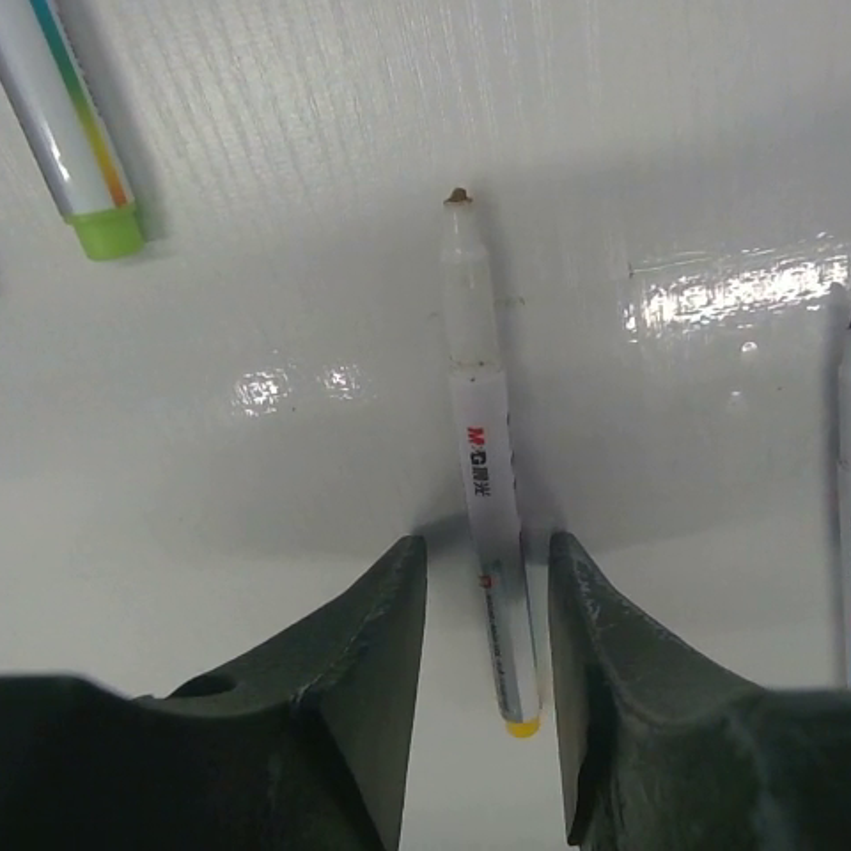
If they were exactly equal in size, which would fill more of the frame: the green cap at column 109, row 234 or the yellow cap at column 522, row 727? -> the green cap
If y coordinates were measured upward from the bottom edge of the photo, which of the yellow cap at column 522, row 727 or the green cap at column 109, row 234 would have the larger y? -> the green cap
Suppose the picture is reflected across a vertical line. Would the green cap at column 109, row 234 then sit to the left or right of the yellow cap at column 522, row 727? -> right
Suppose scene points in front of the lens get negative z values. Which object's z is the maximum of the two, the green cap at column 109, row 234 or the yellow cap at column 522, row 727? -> the green cap
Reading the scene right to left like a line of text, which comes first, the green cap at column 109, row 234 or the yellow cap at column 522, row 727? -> the yellow cap
